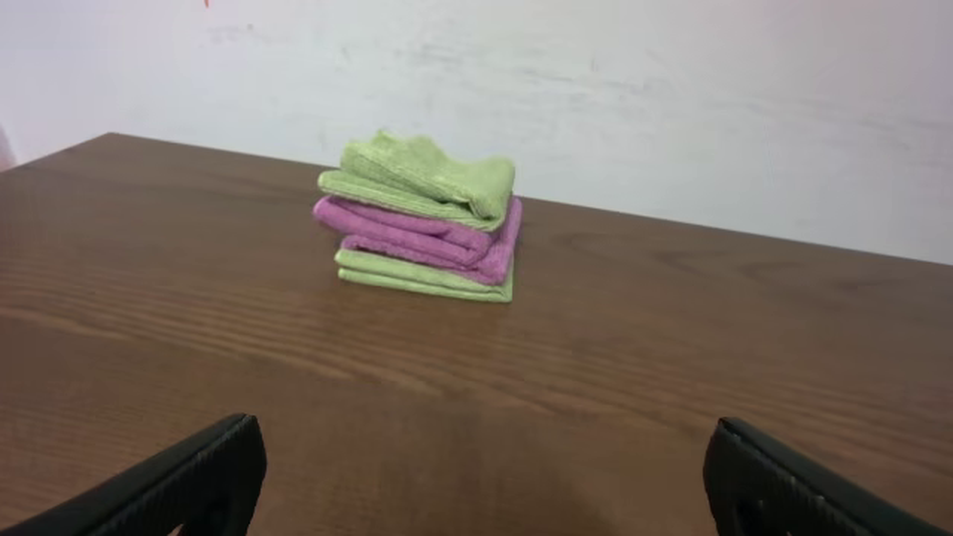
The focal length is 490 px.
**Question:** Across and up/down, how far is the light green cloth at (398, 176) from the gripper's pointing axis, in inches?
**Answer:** Left: 2.6 in; down: 1.3 in

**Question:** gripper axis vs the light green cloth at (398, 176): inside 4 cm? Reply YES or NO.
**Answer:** NO

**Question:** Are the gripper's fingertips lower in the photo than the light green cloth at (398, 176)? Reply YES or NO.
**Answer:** YES

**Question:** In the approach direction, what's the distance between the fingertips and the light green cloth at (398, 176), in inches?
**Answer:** About 12.3 in

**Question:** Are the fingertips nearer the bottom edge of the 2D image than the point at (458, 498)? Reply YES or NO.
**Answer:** NO

